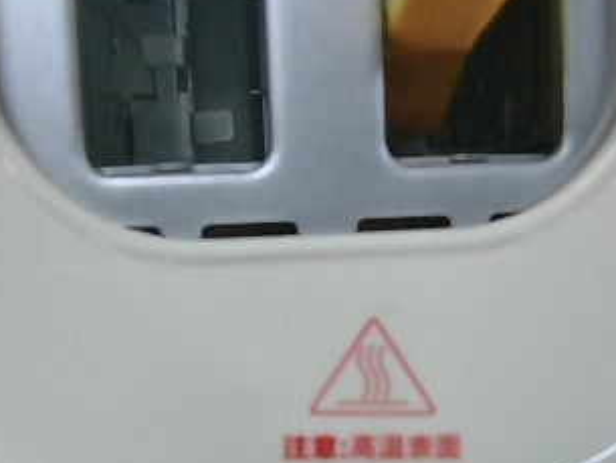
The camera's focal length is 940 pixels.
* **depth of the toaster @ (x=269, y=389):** 12.9 cm
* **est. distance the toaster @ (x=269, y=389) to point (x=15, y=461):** 3.7 cm
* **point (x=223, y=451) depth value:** 12.9 cm
